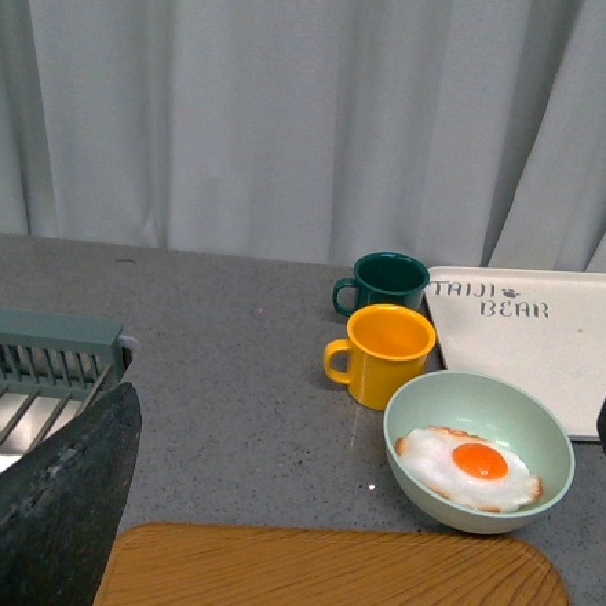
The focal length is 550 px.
How far to the side of the end effector does the yellow mug lie?
Answer: 6.0 cm right
Along the approach axis, how far is the yellow mug ahead of the jaws?
Answer: 34.0 cm
